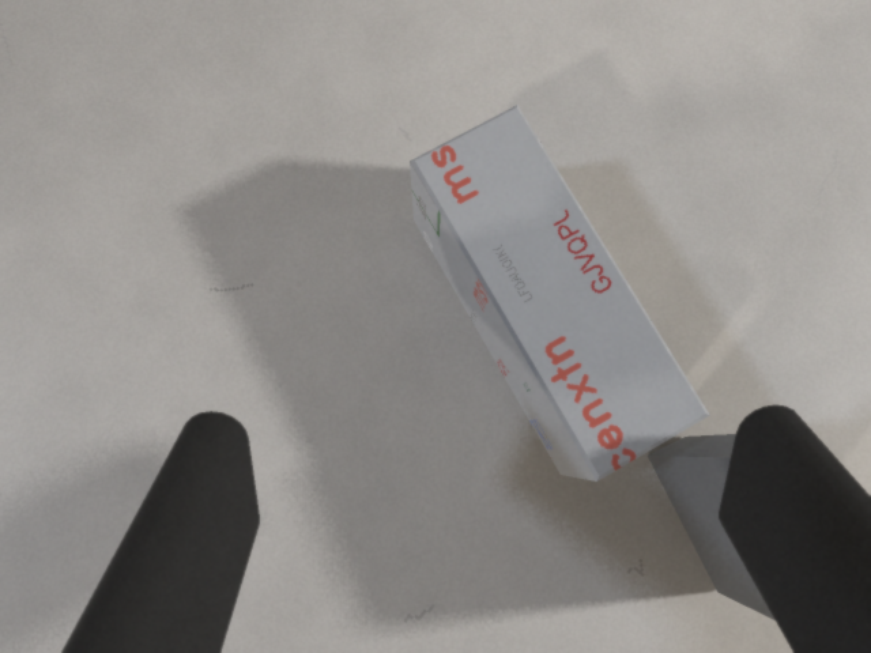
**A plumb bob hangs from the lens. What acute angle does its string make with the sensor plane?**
80 deg.

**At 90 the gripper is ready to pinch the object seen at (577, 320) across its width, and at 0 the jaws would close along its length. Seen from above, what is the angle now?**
62 deg.

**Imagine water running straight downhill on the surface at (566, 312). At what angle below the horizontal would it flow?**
0 deg.

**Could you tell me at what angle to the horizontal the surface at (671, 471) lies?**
90 deg.

